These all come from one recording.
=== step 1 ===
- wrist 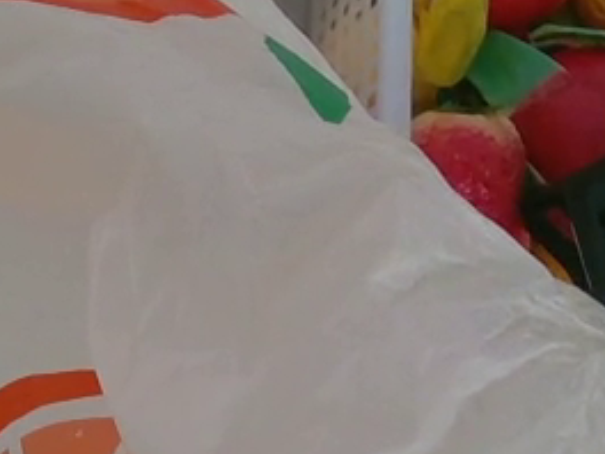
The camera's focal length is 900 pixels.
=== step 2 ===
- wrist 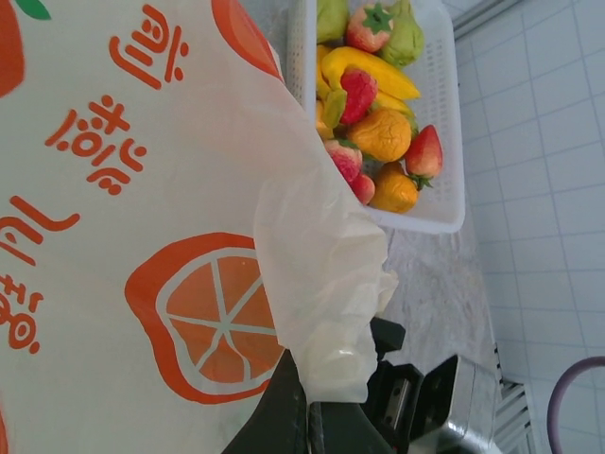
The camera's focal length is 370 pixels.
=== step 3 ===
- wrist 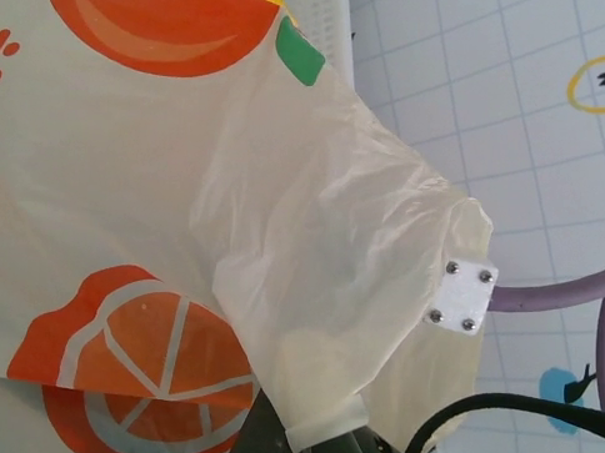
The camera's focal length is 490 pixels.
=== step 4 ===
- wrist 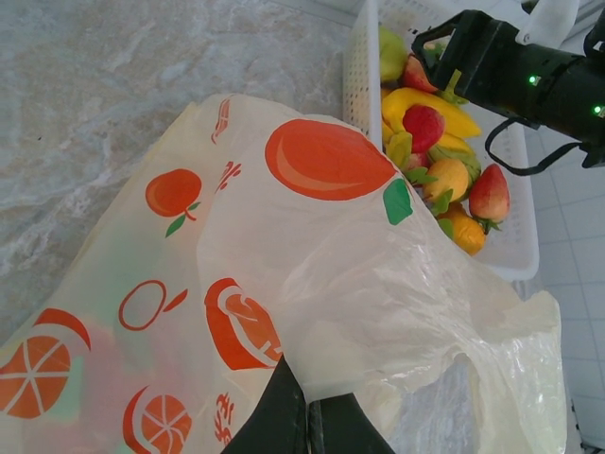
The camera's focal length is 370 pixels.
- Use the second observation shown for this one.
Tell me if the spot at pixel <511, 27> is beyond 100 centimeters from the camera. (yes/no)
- no
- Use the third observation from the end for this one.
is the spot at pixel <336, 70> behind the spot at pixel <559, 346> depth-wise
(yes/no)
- no
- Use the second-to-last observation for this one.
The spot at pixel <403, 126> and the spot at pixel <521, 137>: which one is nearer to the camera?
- the spot at pixel <521, 137>
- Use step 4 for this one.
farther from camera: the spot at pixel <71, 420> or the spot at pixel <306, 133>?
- the spot at pixel <71, 420>
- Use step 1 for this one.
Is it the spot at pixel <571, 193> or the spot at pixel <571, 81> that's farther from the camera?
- the spot at pixel <571, 81>
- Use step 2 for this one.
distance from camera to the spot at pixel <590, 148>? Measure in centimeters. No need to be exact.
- 61 centimeters
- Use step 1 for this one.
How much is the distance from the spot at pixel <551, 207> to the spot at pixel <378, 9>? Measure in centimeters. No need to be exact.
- 10 centimeters
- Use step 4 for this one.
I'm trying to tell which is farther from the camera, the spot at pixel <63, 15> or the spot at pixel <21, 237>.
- the spot at pixel <63, 15>
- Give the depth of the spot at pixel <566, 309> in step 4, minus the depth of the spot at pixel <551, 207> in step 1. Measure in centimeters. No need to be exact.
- 34 centimeters
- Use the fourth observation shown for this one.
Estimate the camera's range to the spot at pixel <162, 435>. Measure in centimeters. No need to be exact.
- 20 centimeters
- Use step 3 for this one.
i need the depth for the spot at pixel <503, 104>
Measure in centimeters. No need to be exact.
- 65 centimeters
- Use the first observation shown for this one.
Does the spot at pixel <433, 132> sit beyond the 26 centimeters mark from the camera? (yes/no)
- yes
